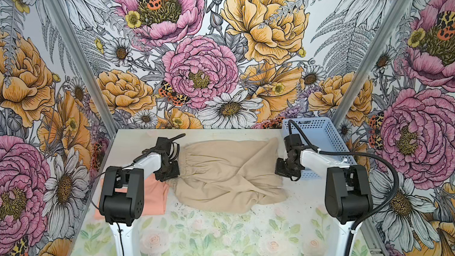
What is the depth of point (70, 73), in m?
0.909
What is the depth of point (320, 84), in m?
1.066
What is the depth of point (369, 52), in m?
0.929
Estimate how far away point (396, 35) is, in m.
0.835
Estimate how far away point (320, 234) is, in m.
0.879
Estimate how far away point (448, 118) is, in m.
0.656
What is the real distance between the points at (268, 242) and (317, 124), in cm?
68.8
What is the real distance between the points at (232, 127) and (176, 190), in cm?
50.5
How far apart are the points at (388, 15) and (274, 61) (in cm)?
41.8
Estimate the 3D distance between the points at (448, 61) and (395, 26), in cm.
26.9
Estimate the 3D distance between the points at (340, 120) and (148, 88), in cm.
98.3
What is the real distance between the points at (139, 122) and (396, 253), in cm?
126.8
